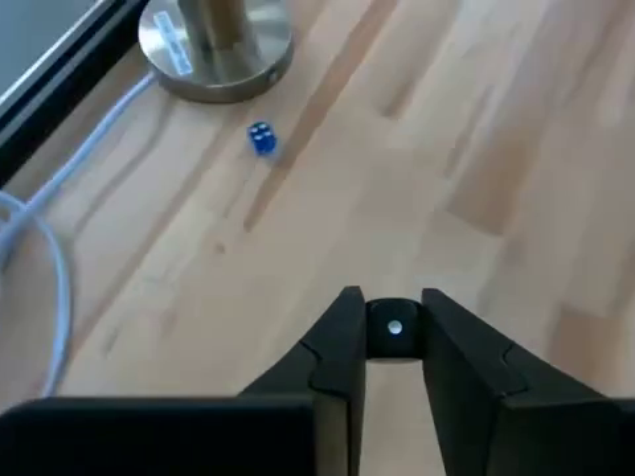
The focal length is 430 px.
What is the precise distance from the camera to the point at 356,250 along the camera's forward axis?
9.67 inches

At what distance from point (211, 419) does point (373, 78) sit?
28.2 cm

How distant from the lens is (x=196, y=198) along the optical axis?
0.257 metres

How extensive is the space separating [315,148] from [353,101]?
4.4 cm

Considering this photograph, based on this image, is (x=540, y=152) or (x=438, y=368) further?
(x=540, y=152)

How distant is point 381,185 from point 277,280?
0.278 feet

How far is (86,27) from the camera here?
0.282 metres

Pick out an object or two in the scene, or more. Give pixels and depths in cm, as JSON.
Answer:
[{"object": "blue die", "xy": [262, 139], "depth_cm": 25.7}]

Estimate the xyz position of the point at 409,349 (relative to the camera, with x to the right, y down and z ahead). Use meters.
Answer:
(0.021, 0.025, 0.094)

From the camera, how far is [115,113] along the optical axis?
0.269 meters

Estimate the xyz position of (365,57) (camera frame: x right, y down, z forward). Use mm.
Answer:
(33, -124, 292)

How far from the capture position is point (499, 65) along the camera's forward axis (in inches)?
11.40

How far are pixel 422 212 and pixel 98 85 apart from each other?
0.714ft

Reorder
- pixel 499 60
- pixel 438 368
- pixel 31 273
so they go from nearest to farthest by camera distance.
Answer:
pixel 438 368 → pixel 31 273 → pixel 499 60

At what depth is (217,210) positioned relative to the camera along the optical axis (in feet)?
0.835

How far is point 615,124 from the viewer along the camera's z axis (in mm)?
272

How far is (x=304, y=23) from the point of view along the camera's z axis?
0.302 meters

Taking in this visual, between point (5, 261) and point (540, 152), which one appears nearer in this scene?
point (5, 261)
